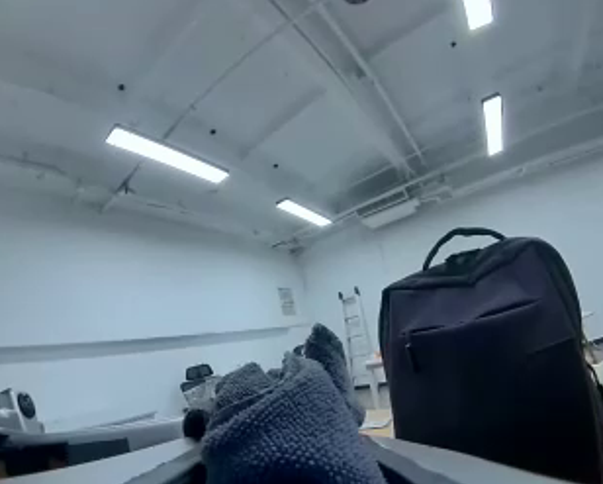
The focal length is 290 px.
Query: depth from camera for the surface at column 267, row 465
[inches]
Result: 2.4in
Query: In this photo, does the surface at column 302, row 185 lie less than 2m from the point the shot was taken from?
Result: No
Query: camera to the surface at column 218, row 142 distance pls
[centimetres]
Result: 340.4cm
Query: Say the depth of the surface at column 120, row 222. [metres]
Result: 3.409m
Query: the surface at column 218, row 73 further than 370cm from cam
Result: No
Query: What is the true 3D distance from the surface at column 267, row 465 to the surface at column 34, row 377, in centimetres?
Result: 339.9cm
